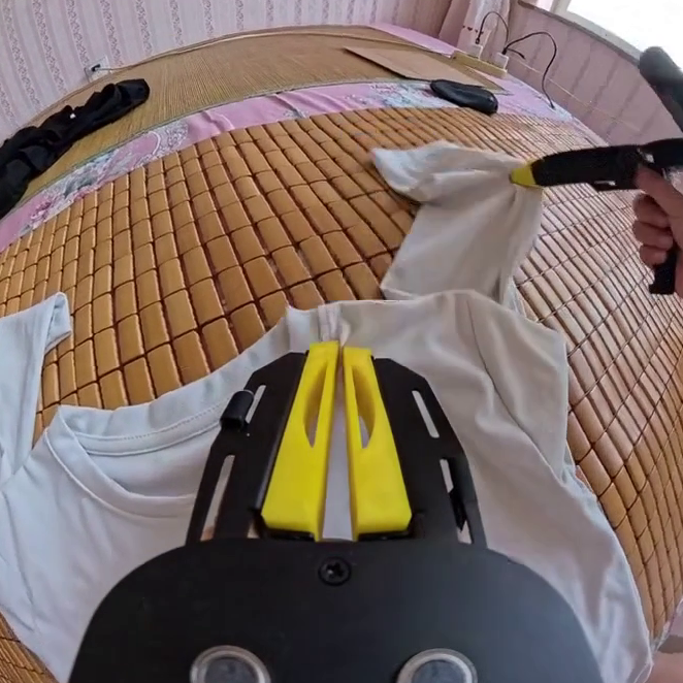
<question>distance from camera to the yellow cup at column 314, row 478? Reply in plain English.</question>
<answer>I can't tell, because I don't see any yellow cup.</answer>
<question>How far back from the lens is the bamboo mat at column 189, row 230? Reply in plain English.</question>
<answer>The depth is 26.3 centimetres.</answer>
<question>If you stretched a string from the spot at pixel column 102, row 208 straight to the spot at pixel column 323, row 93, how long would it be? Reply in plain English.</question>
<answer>That's roughly 44.5 centimetres.</answer>
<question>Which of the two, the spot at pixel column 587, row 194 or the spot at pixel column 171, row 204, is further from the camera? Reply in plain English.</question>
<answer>The spot at pixel column 587, row 194 is more distant.</answer>
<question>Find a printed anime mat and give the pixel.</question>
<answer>I'd need a view that shows the printed anime mat, and this one doesn't.</answer>
